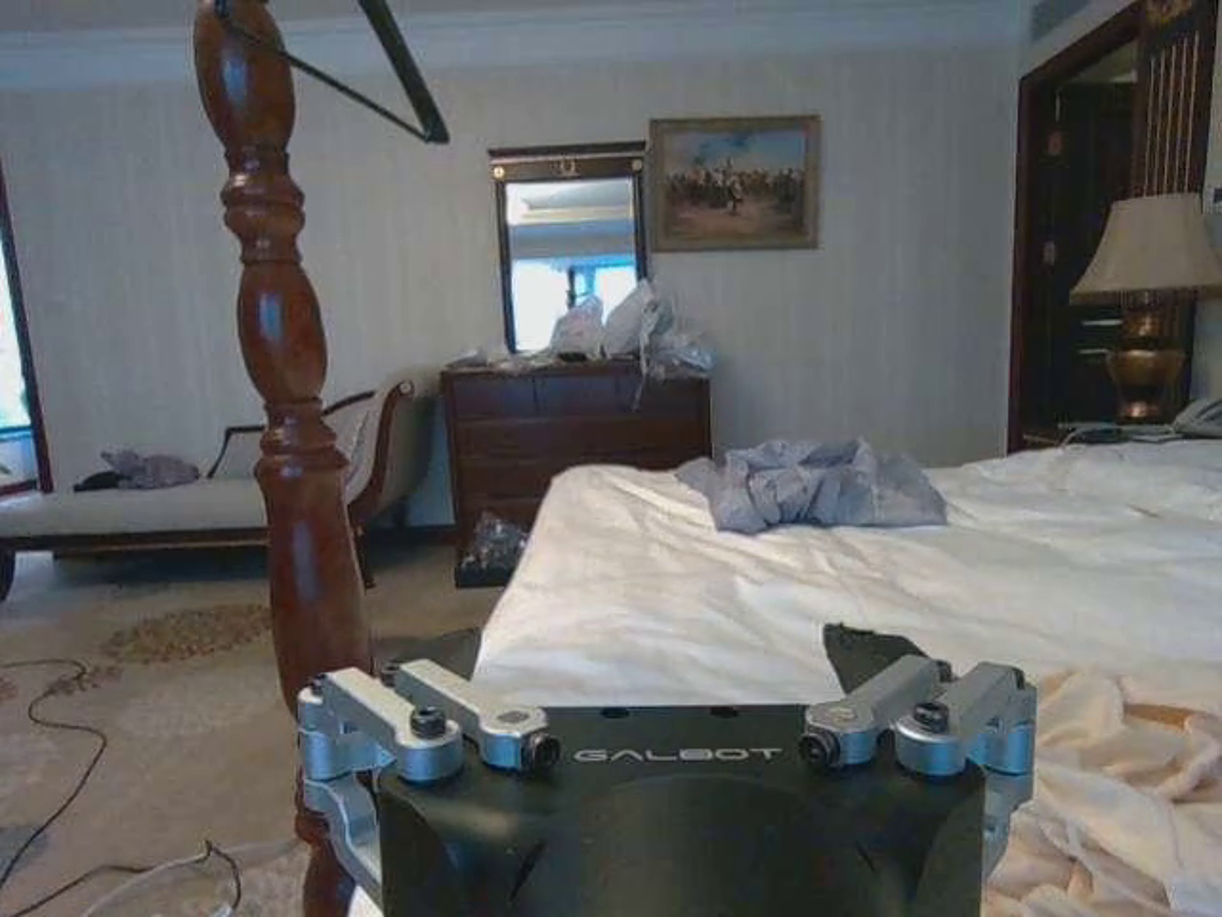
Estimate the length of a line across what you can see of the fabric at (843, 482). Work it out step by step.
True size: about 51.5 cm
Edge pixels: (694, 489), (927, 479)
Size in pixels = sqrt((927 - 694)^2 + (489 - 479)^2) = 233 px
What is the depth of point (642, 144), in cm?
355.5
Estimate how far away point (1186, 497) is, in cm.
121.3
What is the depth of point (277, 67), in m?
0.695
